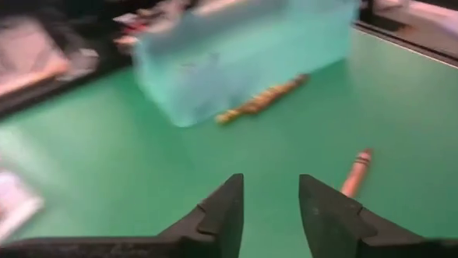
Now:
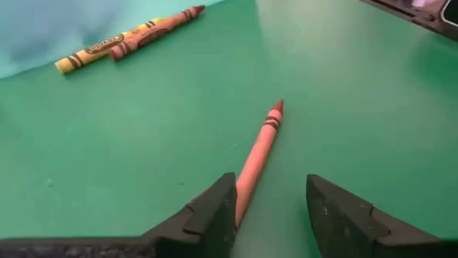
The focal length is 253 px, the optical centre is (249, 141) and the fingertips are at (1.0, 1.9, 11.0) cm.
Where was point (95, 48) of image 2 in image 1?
[238, 107]
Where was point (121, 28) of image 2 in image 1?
[253, 92]
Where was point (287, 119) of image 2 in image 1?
[375, 160]
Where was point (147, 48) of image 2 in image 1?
[272, 107]
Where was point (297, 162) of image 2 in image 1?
[381, 193]
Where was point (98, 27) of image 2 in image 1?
[239, 91]
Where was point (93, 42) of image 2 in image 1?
[235, 102]
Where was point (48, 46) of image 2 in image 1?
[210, 105]
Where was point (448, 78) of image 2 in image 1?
out of view
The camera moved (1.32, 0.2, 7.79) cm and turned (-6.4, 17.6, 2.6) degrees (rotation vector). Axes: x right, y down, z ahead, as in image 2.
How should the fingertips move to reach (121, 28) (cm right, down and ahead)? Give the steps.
Same point in image 1: (253, 92)
Lens distortion: small
With the camera's turn undone = (253, 92) rotated by (6.4, -17.6, -2.6) degrees = (169, 60)
Parallax in x = 169 - 121 = 48 px
Pixels from centre = 169 - 249 = -80 px
Depth = (focal length * move right - pixels from centre * move ahead) / parallax = (253 * 1.32 - (-80) * 7.79) / 48 = (333.96 - (-623.2)) / 48 = 957.16 / 48 = 19.9 cm
Right of the camera = (x - centre x) * depth / focal length = (121 - 249) * 19.9 / 253 = -10.1 cm
Down from the camera = (y - centre y) * depth / focal length = (28 - 141) * 19.9 / 253 = -8.9 cm
Offset = (right, down, depth) - fingertips = (-10.1, -8.9, 19.9) - (1.0, 1.9, 11.0) = (-11.1, -10.8, 8.9) cm
Is that point where the fingertips would close? no
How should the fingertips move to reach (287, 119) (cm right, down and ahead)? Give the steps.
Same point in image 1: (375, 160)
Lens distortion: small
With the camera's turn undone = (375, 160) rotated by (6.4, -17.6, -2.6) degrees = (288, 128)
Parallax in y = 128 - 119 = 9 px, too small to triangulate
Depth by eye ≈ 14.5 cm
Right of the camera = (x - centre x) * depth / focal length = (287 - 249) * 14.5 / 253 = 2.2 cm
Down from the camera = (y - centre y) * depth / focal length = (119 - 141) * 14.5 / 253 = -1.3 cm
Offset = (right, down, depth) - fingertips = (2.2, -1.3, 14.5) - (1.0, 1.9, 11.0) = (1.2, -3.2, 3.5) cm
Is that point where the fingertips would close? no
